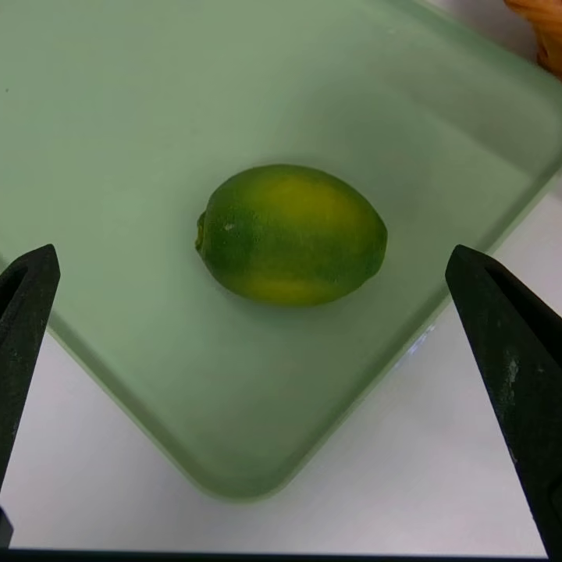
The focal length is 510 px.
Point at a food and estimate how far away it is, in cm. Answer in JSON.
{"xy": [291, 231], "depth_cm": 21.0}
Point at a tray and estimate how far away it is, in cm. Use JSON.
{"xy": [65, 115], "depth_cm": 31.7}
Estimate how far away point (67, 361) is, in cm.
29.2
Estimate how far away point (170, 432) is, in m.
0.270
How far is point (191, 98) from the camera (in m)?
0.299
